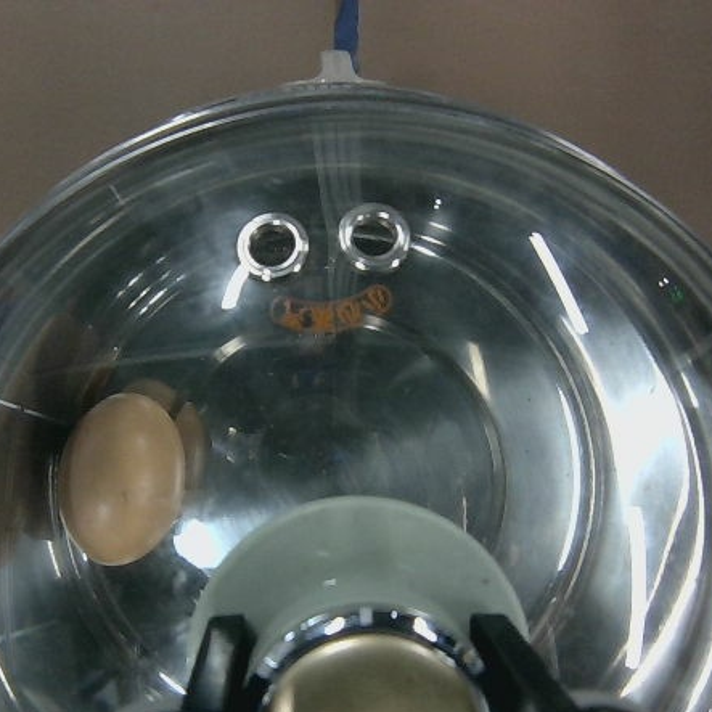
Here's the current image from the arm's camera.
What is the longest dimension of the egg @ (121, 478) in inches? 2.3
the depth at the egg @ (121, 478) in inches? 9.6
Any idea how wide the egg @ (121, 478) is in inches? 1.6
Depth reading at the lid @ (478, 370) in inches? 10.6
